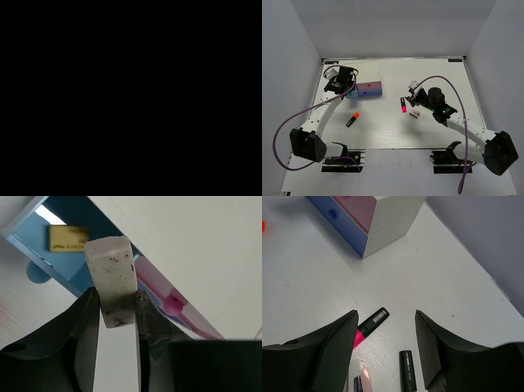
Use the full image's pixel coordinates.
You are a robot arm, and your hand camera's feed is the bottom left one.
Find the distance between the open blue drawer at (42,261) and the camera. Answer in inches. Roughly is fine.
8 in

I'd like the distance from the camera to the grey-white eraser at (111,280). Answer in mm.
136 mm

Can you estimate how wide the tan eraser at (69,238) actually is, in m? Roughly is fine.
0.02 m

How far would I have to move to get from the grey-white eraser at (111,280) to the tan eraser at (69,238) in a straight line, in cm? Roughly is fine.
11 cm

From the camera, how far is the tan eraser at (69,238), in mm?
234 mm

